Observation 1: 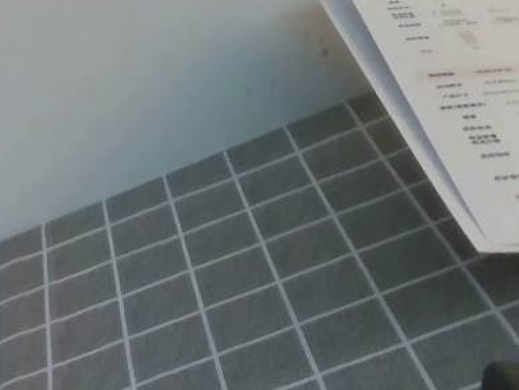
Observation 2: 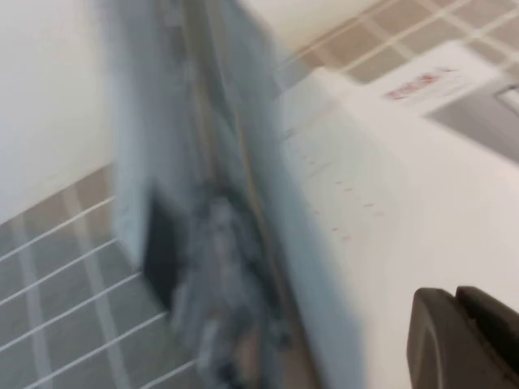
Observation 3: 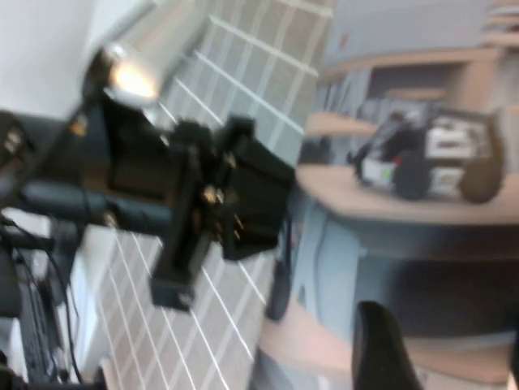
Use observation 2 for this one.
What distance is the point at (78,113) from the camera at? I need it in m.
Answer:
0.424 metres
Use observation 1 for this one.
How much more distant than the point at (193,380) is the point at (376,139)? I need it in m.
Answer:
0.130 metres
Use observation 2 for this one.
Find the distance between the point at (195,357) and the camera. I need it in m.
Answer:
0.316 metres
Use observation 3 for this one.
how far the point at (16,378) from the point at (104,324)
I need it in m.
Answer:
0.161 metres
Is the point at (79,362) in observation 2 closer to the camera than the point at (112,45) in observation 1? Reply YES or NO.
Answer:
YES
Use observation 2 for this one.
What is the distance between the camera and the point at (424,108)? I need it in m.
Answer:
0.395 metres
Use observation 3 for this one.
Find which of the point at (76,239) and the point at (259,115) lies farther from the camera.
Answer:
The point at (76,239)
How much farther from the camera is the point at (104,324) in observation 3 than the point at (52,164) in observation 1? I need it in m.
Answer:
0.095 metres
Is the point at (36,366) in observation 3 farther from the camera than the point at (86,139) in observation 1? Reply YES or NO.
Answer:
YES
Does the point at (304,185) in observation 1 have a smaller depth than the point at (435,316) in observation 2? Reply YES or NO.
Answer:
NO
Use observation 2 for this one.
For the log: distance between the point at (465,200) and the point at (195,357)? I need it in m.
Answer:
0.203 metres
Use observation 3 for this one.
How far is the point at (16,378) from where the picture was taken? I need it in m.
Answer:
0.529 metres
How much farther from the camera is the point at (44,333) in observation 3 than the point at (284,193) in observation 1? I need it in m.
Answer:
0.348 metres
